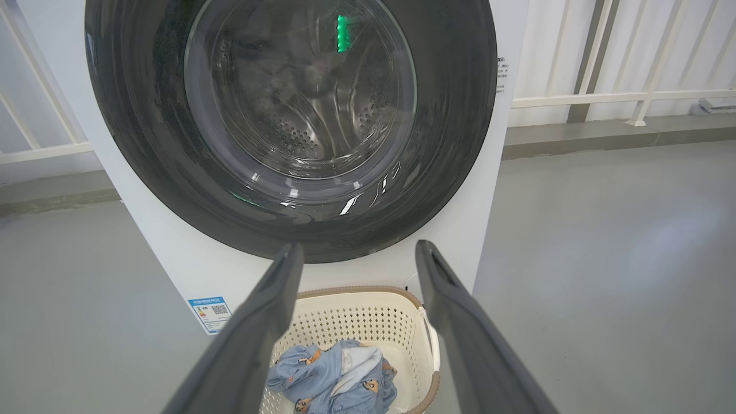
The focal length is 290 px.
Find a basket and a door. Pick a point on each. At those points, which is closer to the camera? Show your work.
Basket: pixel (357, 321), depth ≈ 55.2 cm
Door: pixel (460, 144), depth ≈ 38.1 cm
Depths: 38.1 < 55.2
Answer: door
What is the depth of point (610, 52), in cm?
127.8
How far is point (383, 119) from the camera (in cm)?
42.4
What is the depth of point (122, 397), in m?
0.497
